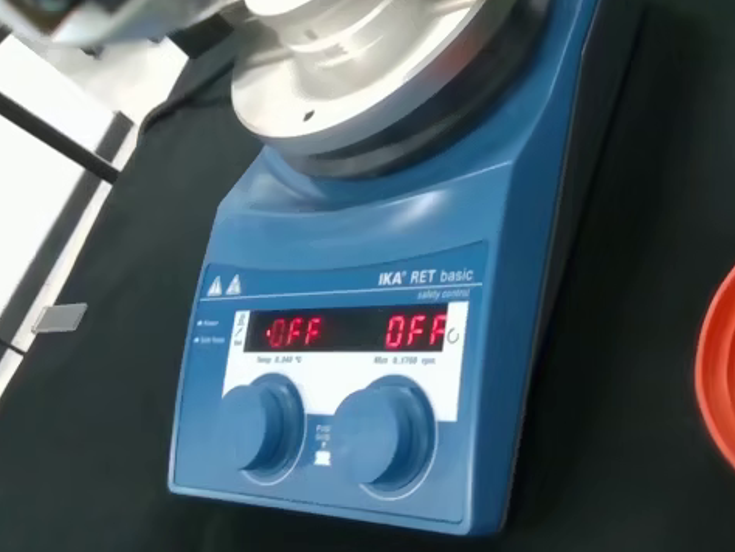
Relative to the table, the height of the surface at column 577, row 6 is five centimetres.
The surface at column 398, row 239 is six centimetres above the table.
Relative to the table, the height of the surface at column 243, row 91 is nine centimetres.
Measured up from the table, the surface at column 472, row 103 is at seven centimetres.
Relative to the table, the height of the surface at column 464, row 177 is six centimetres.
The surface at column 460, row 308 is five centimetres above the table.
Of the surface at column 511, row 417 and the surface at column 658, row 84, the surface at column 511, row 417 is higher.
